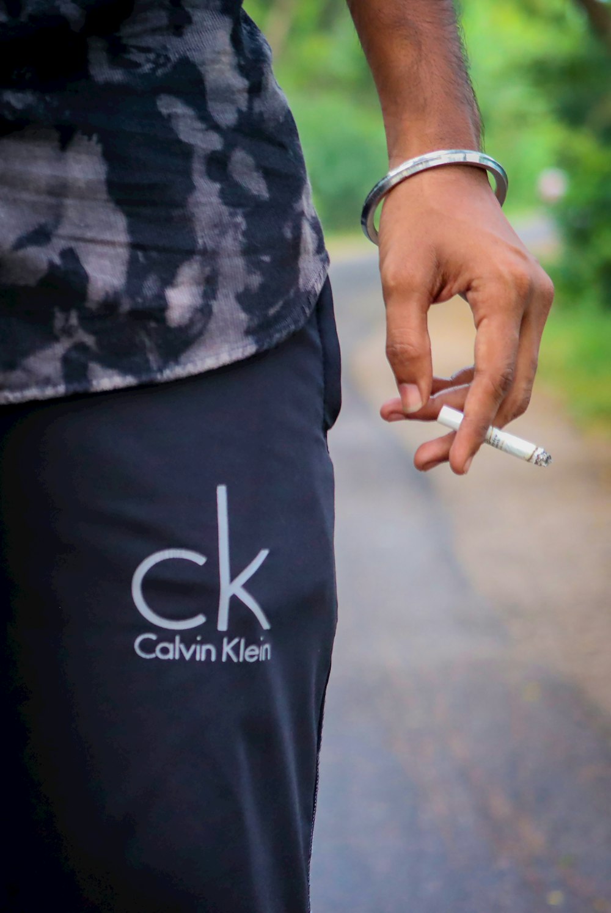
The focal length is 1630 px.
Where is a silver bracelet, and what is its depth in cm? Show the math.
Pixel: (423, 165)
Edge pixels: (365, 202), (490, 158)
Size in the image = sqrt((490 - 365)^2 + (202 - 158)^2) = 133 px
Physical size ≈ 6.5 cm
Depth = focal length * physical size / size in the image = 1630 * 6.5 / 133 = 79.7 cm
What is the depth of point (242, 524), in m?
0.718
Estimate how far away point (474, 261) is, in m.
0.758
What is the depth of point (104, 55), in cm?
71.1
